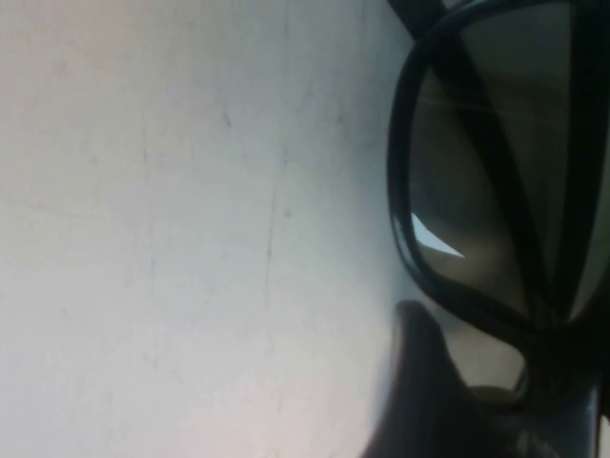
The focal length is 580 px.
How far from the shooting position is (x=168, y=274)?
13.0 cm

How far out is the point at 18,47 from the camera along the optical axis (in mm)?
116

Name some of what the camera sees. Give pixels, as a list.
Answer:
- glasses [496, 191]

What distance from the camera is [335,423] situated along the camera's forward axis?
14.1 cm

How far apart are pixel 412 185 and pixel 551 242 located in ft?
0.10

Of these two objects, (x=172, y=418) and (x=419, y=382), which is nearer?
(x=419, y=382)

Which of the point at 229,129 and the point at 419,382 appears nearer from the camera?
the point at 419,382

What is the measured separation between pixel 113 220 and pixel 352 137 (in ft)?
0.18

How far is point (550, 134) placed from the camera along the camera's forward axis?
11.9 cm

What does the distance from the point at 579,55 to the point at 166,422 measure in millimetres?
121

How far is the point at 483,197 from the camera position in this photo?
4.83 inches

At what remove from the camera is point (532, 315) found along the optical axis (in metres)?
0.12

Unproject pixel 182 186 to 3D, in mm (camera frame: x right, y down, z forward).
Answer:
(-26, -12, 124)

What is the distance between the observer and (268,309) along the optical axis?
0.434ft

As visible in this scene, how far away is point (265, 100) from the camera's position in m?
0.12

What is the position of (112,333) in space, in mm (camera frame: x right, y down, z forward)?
(-44, 21, 135)
